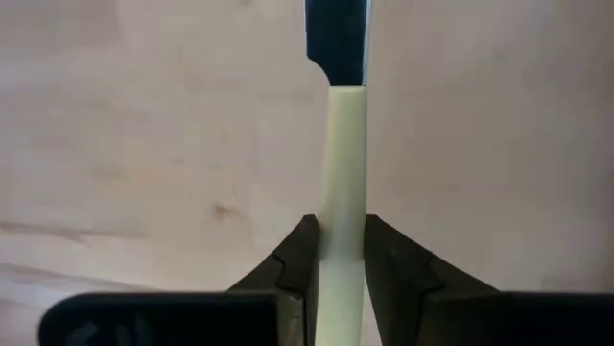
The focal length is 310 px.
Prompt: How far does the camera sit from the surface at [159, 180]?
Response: Around 8.8 in

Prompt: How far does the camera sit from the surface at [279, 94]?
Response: Around 7.0 in

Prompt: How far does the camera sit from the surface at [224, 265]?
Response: Around 8.9 in

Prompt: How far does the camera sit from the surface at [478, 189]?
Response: Around 6.2 in

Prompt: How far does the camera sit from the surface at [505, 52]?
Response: Around 5.5 in

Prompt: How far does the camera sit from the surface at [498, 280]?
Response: Around 6.5 in

